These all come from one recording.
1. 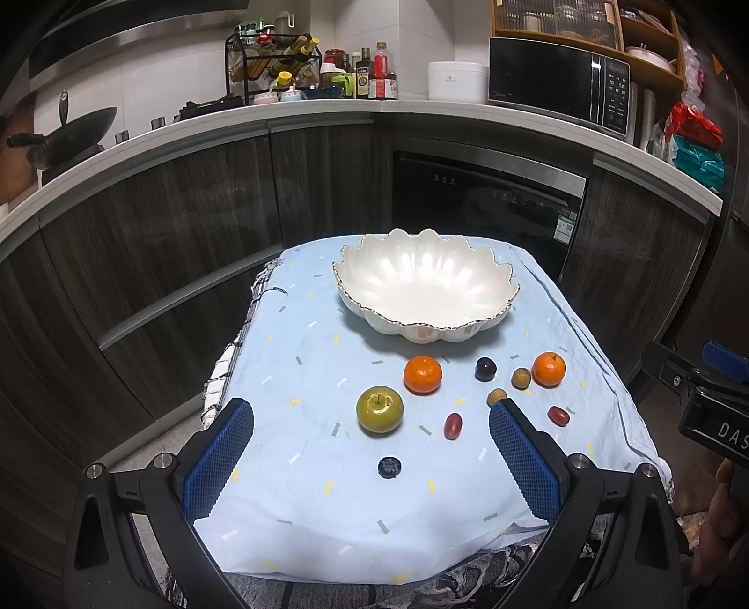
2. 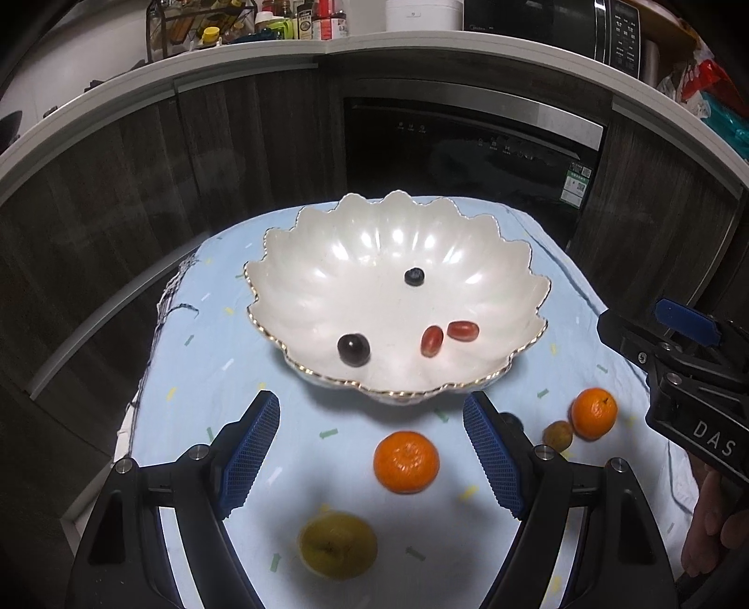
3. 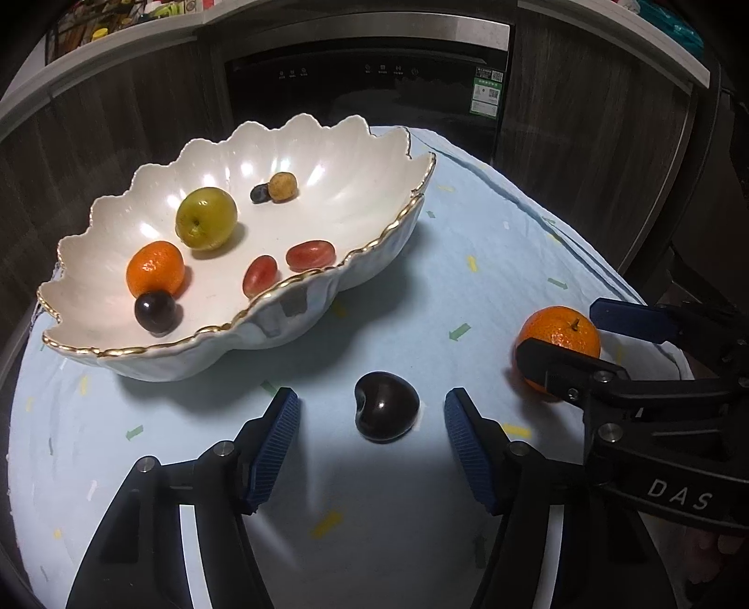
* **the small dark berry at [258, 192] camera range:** 22.4 cm.
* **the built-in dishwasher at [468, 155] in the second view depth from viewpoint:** 48.6 cm.
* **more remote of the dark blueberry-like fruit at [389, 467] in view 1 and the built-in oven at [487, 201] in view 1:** The built-in oven.
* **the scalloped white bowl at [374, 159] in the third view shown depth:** 20.1 cm.
